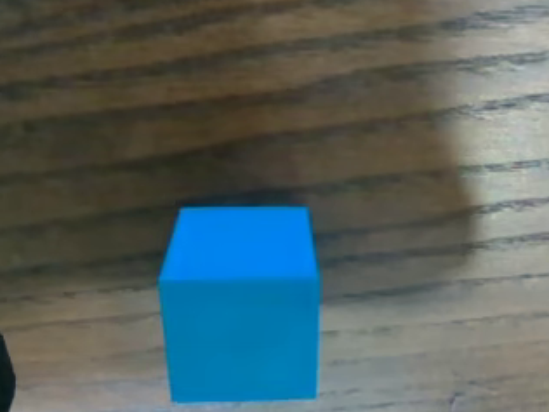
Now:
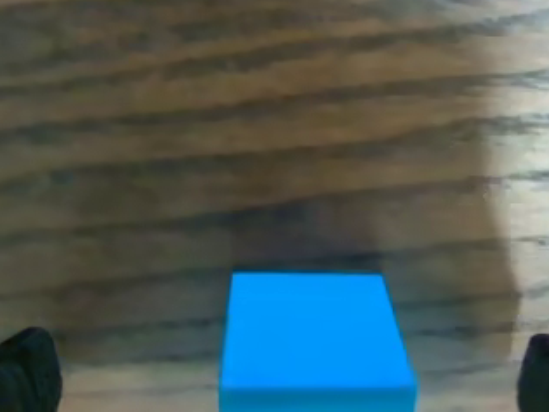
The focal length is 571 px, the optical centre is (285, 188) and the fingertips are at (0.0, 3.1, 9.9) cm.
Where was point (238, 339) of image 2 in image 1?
[180, 252]
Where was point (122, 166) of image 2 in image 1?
[83, 116]
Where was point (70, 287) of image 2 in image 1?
[44, 225]
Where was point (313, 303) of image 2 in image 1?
[244, 226]
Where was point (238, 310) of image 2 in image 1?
[182, 234]
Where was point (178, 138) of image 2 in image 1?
[127, 91]
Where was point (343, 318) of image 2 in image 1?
[267, 236]
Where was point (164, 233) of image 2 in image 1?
[121, 174]
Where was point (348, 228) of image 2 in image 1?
[273, 166]
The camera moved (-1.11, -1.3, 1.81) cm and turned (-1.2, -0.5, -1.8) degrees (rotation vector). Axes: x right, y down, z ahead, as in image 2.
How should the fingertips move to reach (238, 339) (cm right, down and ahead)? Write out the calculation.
In image 1: (180, 252)
Lens distortion: small
Corrected for the turn = (180, 252) rotated by (1.2, 0.5, 1.8) degrees = (184, 237)
Parallax in y = 237 - 339 = -102 px
Pixels from centre = 237 - 188 = 49 px
Depth = (focal length × move down - pixels from centre × move ahead) / parallax = (571 × (-1.3) - 49 × 1.81) / (-102) = (-742.3 - 88.69) / (-102) = -830.99 / (-102) = 8.1 cm
Right of the camera = (x - centre x) × depth / focal length = (238 - 285) × 8.1 / 571 = -0.7 cm
Down from the camera = (y - centre y) × depth / focal length = (339 - 188) × 8.1 / 571 = 2.1 cm
Offset = (right, down, depth) - fingertips = (-0.7, 2.1, 8.1) - (0.0, 3.1, 9.9) = (-0.7, -1.0, -1.8) cm
If I closed now, would that point be between the fingertips? maybe
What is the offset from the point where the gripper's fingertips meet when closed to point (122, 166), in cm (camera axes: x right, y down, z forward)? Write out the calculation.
In image 1: (83, 116)
Lens distortion: small
Corrected for the turn = (83, 116) rotated by (1.2, 0.5, 1.8) degrees = (91, 98)
Parallax in y = 98 - 166 = -68 px
Pixels from centre = 98 - 188 = -90 px
Depth = (focal length × move down - pixels from centre × move ahead) / parallax = (571 × (-1.3) - (-90) × 1.81) / (-68) = (-742.3 - (-162.9)) / (-68) = -579.4 / (-68) = 8.5 cm
Right of the camera = (x - centre x) × depth / focal length = (122 - 285) × 8.5 / 571 = -2.4 cm
Down from the camera = (y - centre y) × depth / focal length = (166 - 188) × 8.5 / 571 = -0.3 cm
Offset = (right, down, depth) - fingertips = (-2.4, -0.3, 8.5) - (0.0, 3.1, 9.9) = (-2.4, -3.4, -1.4) cm
If I closed now, would that point be between the fingertips? no
